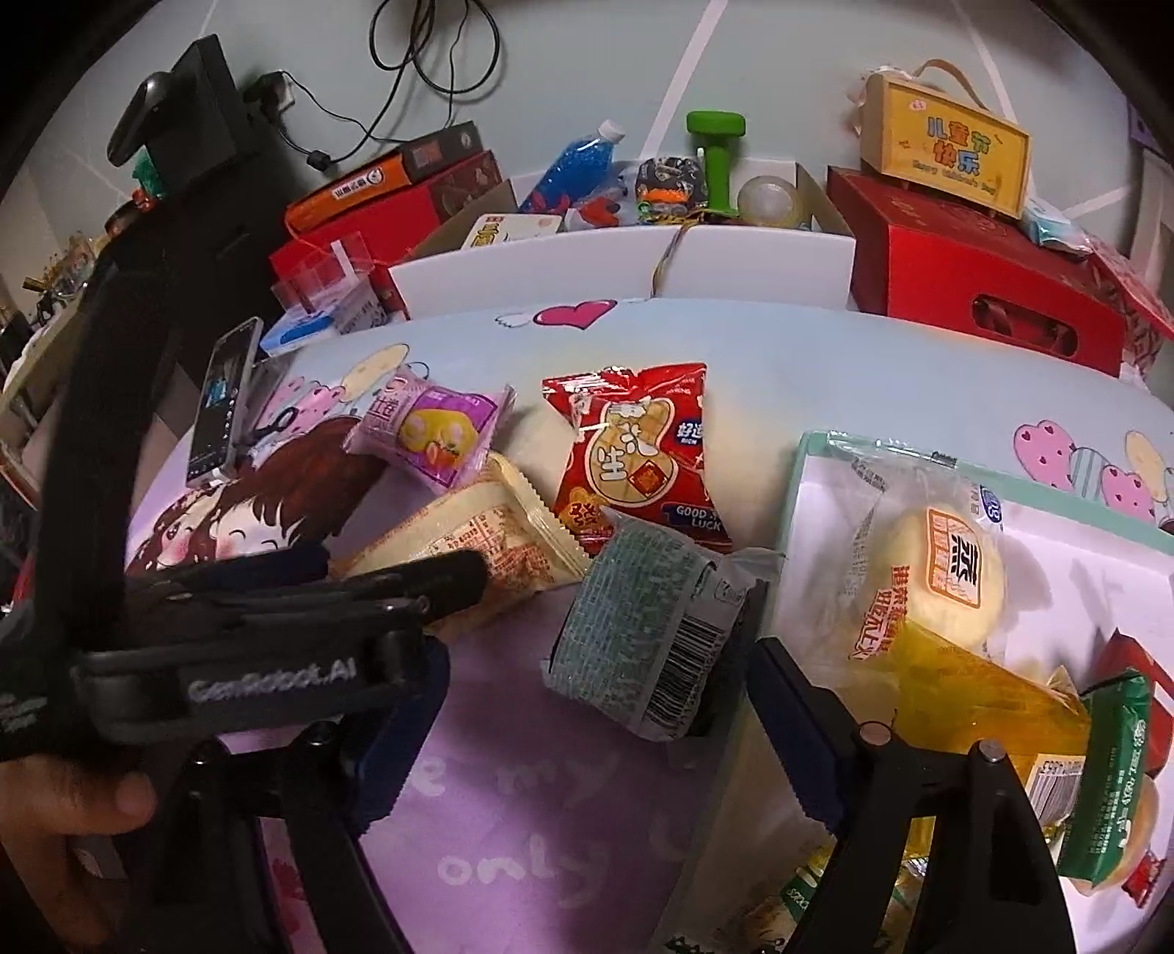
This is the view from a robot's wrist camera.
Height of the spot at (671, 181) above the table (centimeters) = 2
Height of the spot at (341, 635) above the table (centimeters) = 10
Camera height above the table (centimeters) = 16
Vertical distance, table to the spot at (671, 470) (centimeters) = 3
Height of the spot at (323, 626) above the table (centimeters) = 10
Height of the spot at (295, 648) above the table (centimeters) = 10
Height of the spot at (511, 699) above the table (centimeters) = 0
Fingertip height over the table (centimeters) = 3
